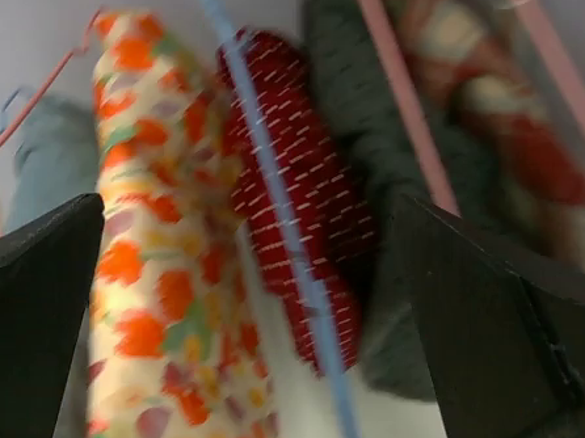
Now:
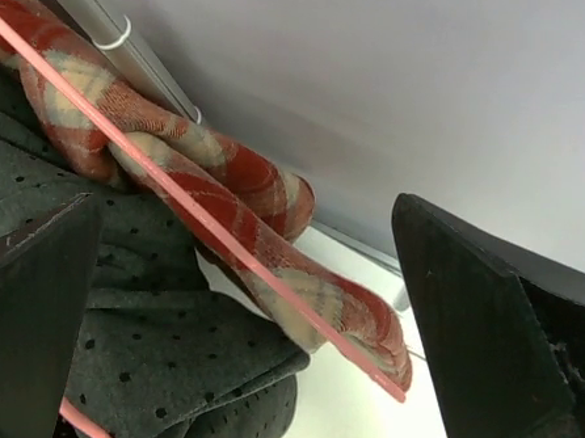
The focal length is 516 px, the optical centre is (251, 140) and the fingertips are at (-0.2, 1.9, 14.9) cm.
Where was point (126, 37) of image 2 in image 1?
[526, 2]
